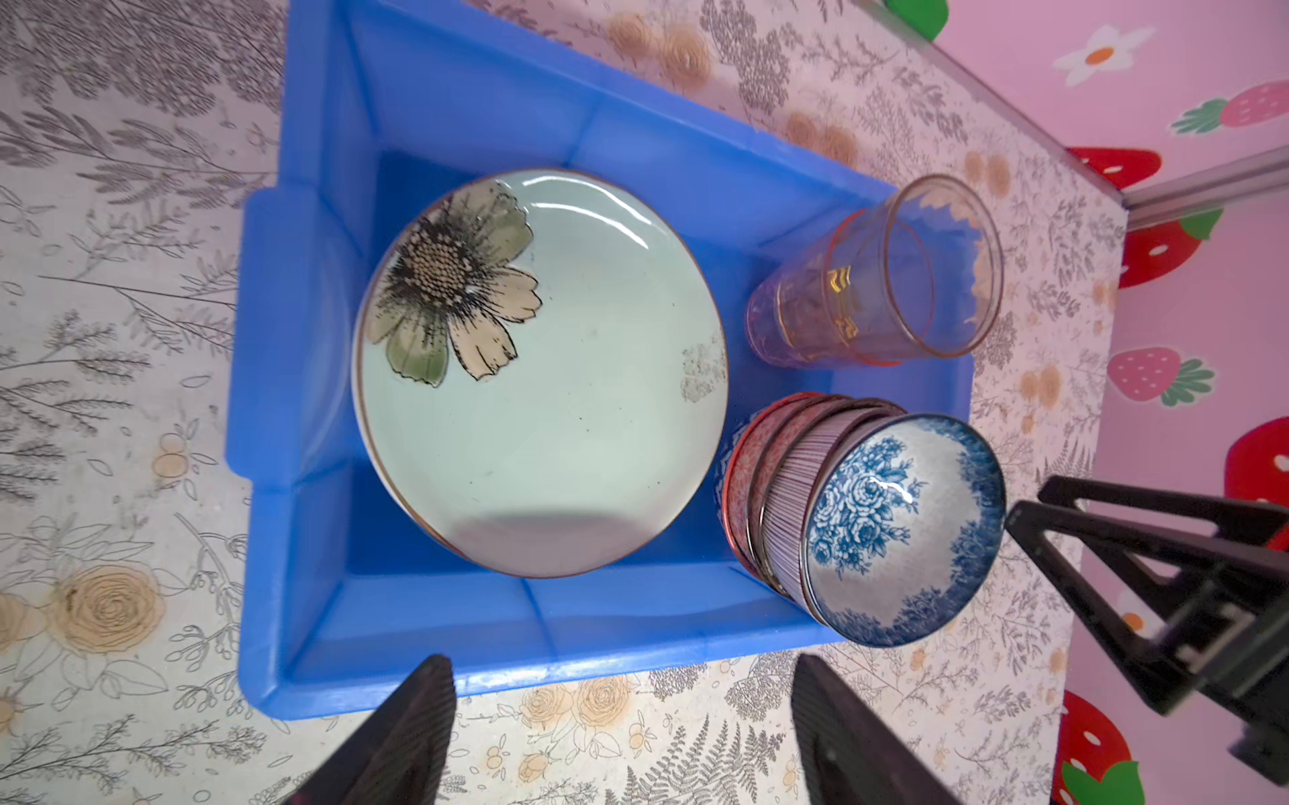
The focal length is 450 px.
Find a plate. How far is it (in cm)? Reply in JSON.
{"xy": [544, 367], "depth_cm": 25.0}
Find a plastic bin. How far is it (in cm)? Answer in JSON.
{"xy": [432, 96], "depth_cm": 19.8}
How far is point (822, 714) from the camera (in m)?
0.087
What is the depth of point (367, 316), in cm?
20.3
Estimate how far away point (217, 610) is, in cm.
22.5
